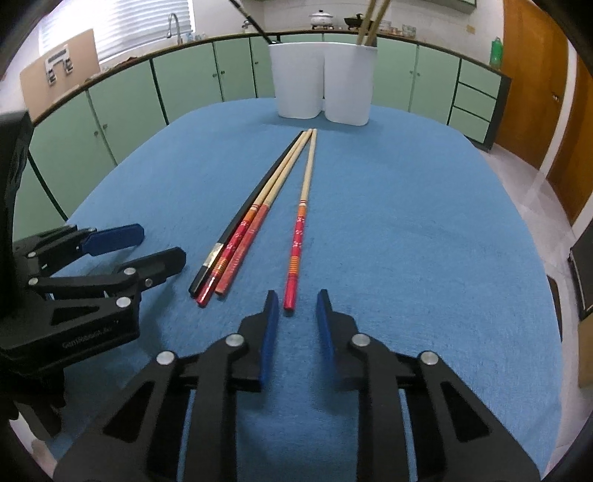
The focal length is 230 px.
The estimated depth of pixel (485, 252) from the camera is 14 cm.
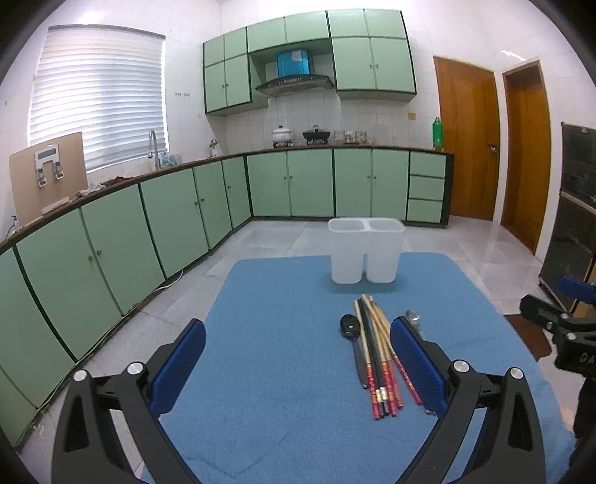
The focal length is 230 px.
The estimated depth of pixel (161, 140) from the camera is 170 cm.
